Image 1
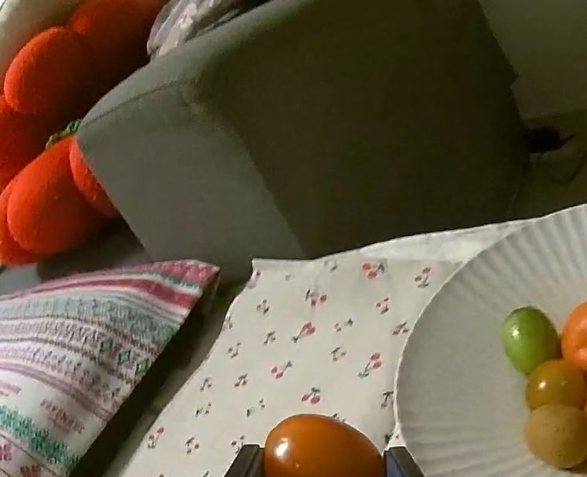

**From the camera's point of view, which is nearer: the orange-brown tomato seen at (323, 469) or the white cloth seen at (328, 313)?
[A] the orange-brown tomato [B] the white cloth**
A

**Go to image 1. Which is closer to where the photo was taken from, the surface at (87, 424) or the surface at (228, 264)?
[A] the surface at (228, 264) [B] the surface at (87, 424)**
B

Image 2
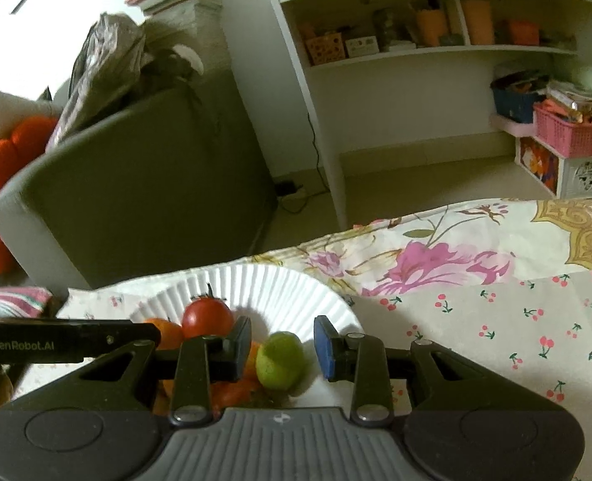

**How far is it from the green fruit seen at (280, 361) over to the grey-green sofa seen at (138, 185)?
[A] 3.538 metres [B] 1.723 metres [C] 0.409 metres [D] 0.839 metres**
C

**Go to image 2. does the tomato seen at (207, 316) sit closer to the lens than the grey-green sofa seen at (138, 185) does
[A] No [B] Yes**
B

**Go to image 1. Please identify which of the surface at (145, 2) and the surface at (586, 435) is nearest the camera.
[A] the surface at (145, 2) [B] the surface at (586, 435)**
B

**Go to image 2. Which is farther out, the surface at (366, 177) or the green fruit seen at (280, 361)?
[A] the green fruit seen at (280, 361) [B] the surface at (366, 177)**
B

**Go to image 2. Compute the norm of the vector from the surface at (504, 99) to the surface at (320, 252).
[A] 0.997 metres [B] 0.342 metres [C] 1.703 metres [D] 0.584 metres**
A

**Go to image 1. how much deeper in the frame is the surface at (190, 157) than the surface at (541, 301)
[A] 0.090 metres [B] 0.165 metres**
B

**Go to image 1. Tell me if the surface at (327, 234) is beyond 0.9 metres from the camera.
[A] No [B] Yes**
A

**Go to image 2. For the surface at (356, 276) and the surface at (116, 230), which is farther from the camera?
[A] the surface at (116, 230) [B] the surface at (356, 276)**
A

